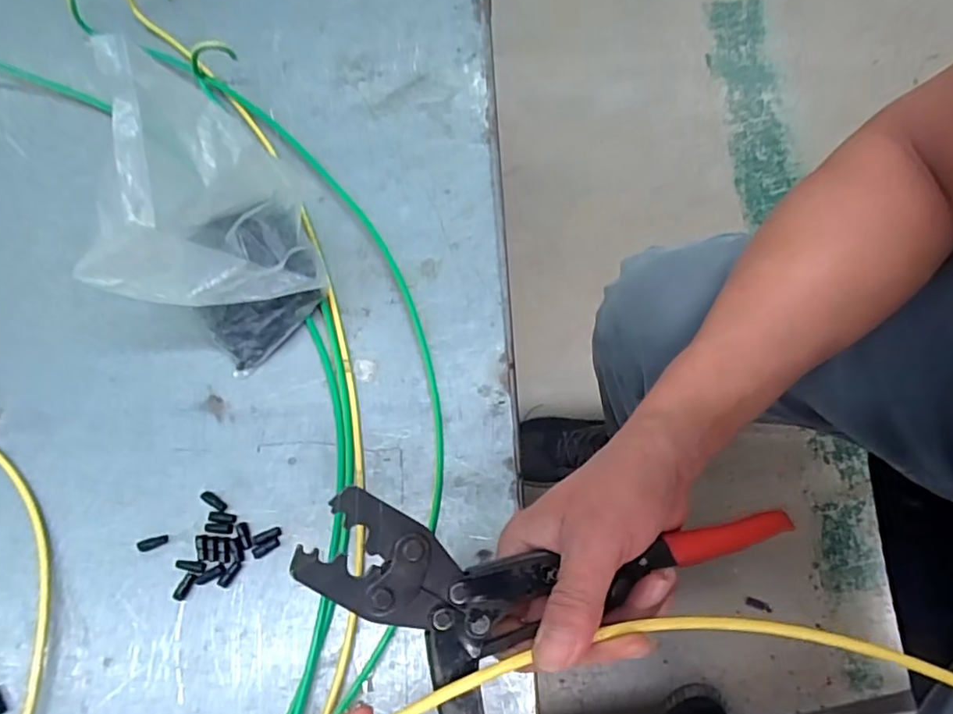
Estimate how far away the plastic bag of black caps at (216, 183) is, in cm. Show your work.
Opposite edges: (98, 35), (255, 367)
Actual span ≈ 26.8 cm
Span in the image = sqrt((255 - 98)^2 + (367 - 35)^2) = 367 px
Focal length ≈ 590 px
Depth = focal length * actual span / span in the image = 590 * 26.8 / 367 = 43.1 cm
